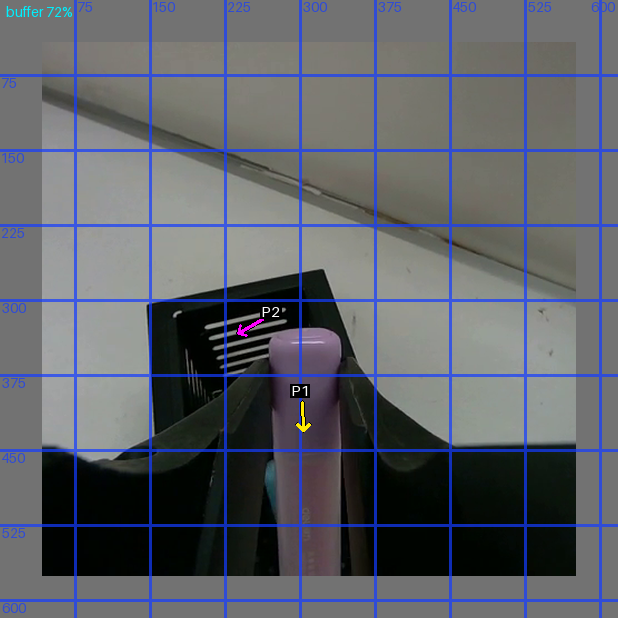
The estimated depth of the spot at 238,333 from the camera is 28 cm.
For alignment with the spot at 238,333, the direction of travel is left.
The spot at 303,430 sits 2 cm from the gripper's fingertips.
